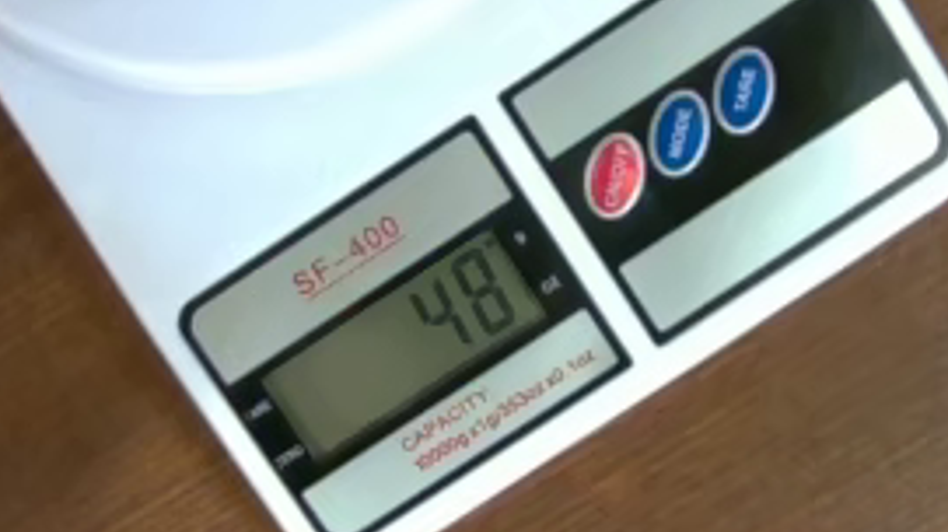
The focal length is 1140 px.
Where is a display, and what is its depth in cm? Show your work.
Location: (460, 309)
Edge pixels: (287, 417), (519, 273)
Apparent size = sqrt((519 - 287)^2 + (417 - 273)^2) = 273 px
Actual size: about 5.1 cm
Depth = focal length * actual size / apparent size = 1140 * 5.1 / 273 = 21.3 cm
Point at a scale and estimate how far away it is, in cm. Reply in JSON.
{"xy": [467, 138], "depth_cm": 21.1}
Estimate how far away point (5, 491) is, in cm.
23.6
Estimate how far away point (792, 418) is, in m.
0.228
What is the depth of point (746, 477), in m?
0.229
